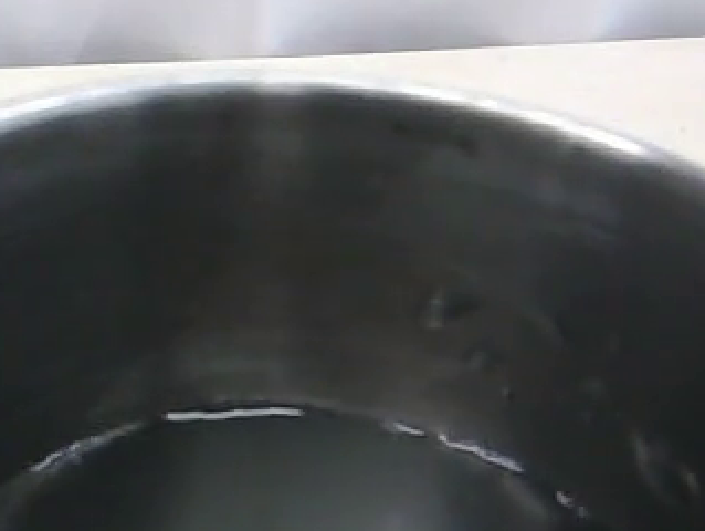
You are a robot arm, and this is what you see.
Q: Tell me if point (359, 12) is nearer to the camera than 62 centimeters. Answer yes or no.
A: Yes.
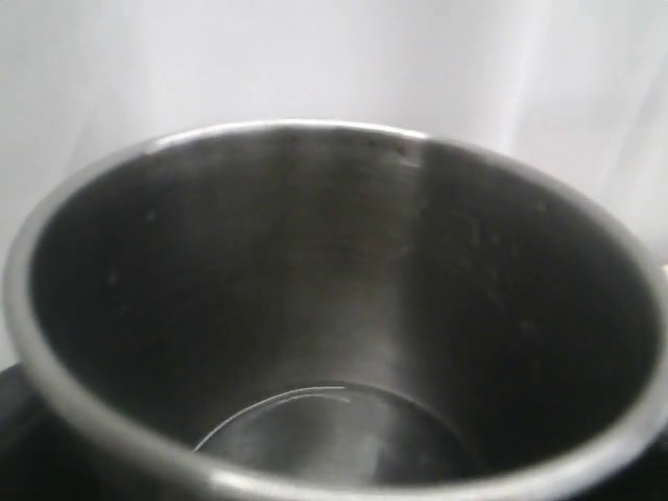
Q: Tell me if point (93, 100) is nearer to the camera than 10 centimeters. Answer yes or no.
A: No.
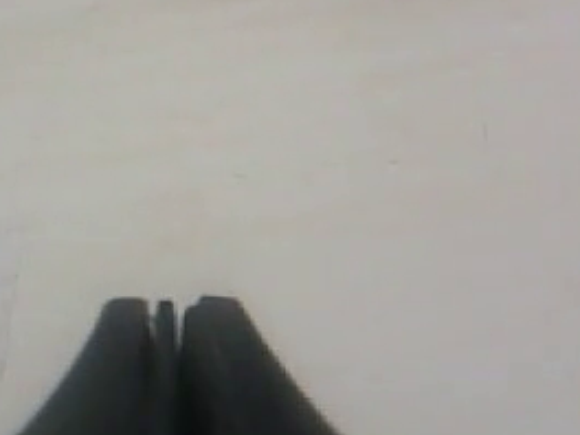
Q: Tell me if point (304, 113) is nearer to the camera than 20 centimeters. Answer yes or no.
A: No.
